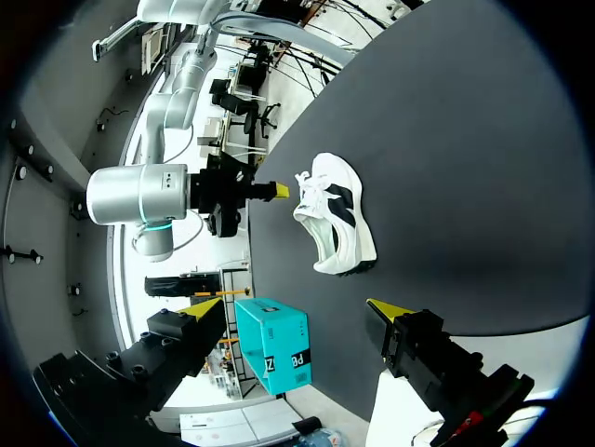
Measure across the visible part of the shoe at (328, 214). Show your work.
Real size ~ 13.4 cm
Edges: (299, 221), (361, 208)
Apparent size = sqrt((361 - 299)**2 + (221 - 208)**2) = 63 px
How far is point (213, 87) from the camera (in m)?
3.361
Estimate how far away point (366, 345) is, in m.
0.365
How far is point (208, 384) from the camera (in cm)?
251.5
